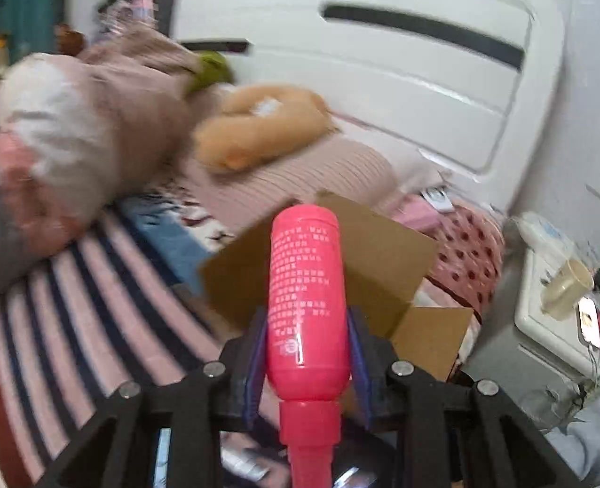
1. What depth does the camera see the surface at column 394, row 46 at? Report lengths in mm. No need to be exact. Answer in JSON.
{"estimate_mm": 544}
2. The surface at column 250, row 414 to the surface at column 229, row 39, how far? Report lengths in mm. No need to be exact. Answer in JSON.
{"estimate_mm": 1136}
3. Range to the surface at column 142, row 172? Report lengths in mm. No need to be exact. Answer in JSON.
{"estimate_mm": 567}
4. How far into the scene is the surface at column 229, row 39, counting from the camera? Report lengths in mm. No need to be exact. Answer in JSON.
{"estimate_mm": 841}
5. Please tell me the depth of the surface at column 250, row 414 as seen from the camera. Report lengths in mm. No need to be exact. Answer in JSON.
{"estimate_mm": 69}
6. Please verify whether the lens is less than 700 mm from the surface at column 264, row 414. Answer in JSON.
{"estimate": true}
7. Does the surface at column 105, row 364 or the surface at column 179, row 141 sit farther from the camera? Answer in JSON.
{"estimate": "surface at column 179, row 141"}
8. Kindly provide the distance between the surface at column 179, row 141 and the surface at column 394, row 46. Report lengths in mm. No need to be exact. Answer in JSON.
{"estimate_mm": 566}
